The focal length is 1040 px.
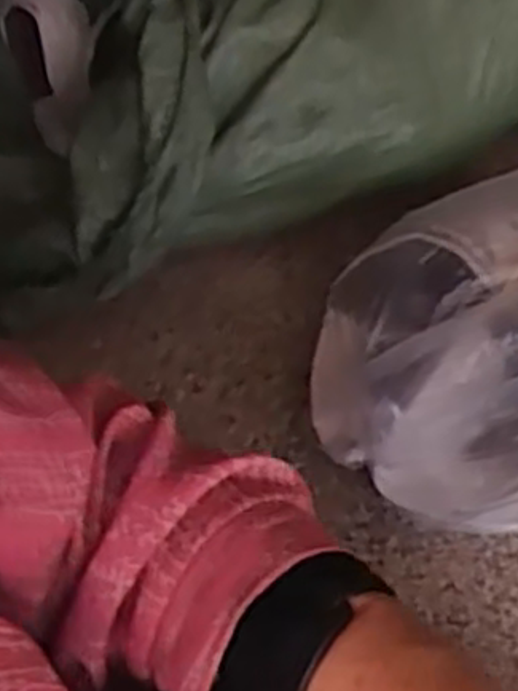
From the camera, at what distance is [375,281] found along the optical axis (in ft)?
3.002

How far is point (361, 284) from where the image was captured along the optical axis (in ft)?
3.066

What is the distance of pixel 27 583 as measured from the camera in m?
0.340

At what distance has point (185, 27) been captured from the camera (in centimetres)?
98.0

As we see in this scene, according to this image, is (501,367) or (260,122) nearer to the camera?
(501,367)

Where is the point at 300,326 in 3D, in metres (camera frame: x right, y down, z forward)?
(0.044, -0.020, 1.085)

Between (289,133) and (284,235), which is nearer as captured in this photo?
(289,133)

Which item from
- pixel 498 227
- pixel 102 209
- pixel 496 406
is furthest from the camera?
pixel 102 209

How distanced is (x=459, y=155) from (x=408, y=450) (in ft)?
1.143

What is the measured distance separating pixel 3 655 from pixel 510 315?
641 millimetres

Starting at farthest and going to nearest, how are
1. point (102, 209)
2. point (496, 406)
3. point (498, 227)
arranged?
1. point (102, 209)
2. point (498, 227)
3. point (496, 406)

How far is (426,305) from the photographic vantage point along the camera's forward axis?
2.932 feet

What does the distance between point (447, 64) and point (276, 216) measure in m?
0.232

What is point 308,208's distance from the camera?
1.068 meters

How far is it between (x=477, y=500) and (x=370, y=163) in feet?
1.188

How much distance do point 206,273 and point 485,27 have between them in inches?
15.00

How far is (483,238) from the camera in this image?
915 mm

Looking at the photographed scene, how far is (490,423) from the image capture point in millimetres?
832

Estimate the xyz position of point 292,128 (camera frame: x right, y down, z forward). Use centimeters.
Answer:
(3.3, -20.8, 99.7)

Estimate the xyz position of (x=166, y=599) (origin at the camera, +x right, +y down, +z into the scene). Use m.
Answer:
(-0.029, 0.080, 0.334)

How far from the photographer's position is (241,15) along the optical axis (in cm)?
98.5

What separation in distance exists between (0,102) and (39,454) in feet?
3.173
